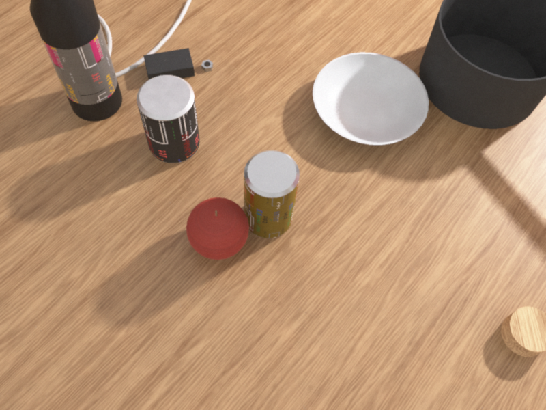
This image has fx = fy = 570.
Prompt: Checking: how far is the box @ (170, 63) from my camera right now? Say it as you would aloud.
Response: Eighty-seven centimetres.

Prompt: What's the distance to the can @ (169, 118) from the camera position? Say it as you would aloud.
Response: Seventy-two centimetres.

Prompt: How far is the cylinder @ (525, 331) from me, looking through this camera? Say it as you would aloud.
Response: Sixty-nine centimetres.

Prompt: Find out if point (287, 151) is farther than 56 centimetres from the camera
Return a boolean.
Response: True

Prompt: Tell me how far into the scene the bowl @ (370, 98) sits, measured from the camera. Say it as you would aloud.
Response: Eighty-eight centimetres.

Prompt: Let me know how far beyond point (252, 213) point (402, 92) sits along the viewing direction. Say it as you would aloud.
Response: Seventeen centimetres.

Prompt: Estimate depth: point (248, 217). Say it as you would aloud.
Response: Seventy-three centimetres.

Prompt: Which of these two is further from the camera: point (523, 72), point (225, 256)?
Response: Point (523, 72).

